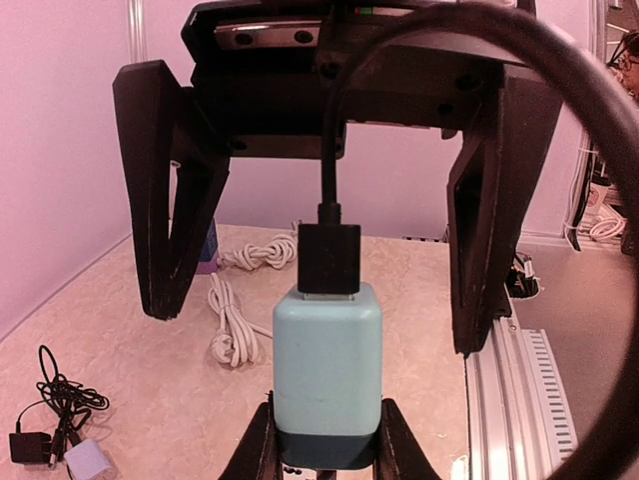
Prompt: What's the camera's distance to the black plug at (328, 260)? A rough figure will do. Say it as you would aloud.
Response: eight centimetres

Prompt: What's the camera's distance to the surface at (373, 169)? A rough figure will do. Say it as you would aloud.
Response: seventy-three centimetres

Prompt: What's the camera's distance to the pale teal charger block at (327, 368)? A rough figure will do. Say it as you would aloud.
Response: seven centimetres

Prompt: What's the camera's distance to the surface at (89, 388)? A rough figure will do. Say it as you would aloud.
Response: thirty-two centimetres

